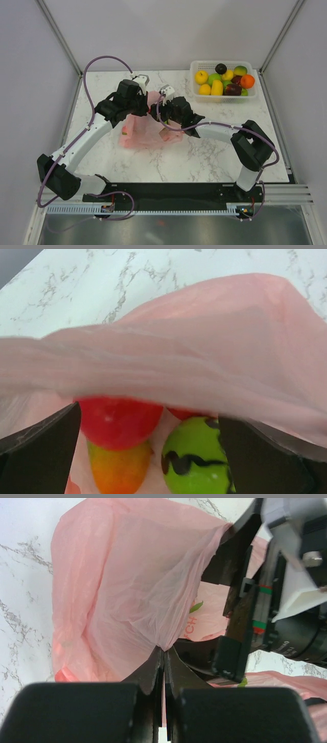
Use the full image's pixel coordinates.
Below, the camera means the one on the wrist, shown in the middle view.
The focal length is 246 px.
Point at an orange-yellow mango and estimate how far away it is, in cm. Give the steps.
Location: (118, 470)
Opposite edges: (92, 471), (147, 470)
Apparent size = √((147 - 92)² + (471 - 470)²) = 55 px
Actual size ≈ 5.1 cm
Depth = focal length × actual size / apparent size = 246 × 5.1 / 55 = 22.8 cm
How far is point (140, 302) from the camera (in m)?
0.373
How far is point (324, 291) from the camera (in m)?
0.298
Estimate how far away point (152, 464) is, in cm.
25.4
